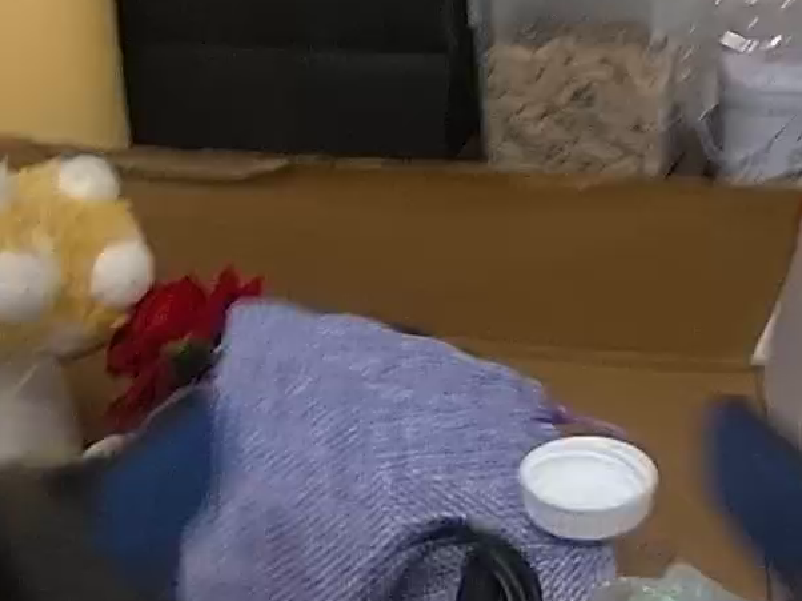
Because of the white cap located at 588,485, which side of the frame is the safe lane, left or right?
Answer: left
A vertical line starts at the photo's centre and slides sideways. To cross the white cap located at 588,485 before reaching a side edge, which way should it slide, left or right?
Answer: right
